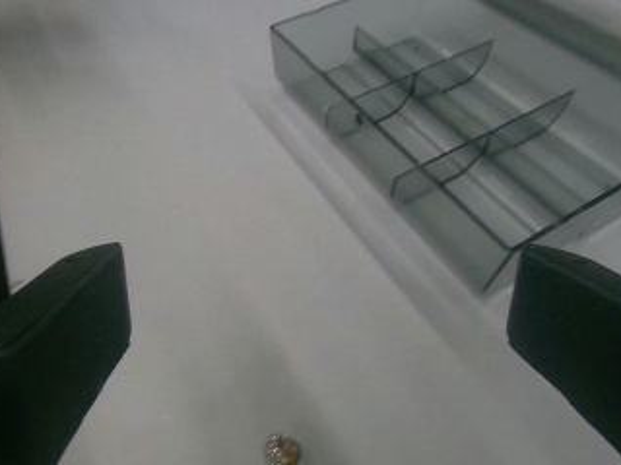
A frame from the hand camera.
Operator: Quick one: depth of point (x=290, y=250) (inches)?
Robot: Relative to the camera, point (x=290, y=250) sits at a depth of 8.2 inches.
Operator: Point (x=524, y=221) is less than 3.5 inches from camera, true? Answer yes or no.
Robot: no
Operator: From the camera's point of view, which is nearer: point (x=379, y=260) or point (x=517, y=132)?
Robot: Between point (x=379, y=260) and point (x=517, y=132), the lens is nearest to point (x=379, y=260).
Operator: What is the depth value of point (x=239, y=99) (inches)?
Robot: The camera is separated from point (x=239, y=99) by 10.8 inches.
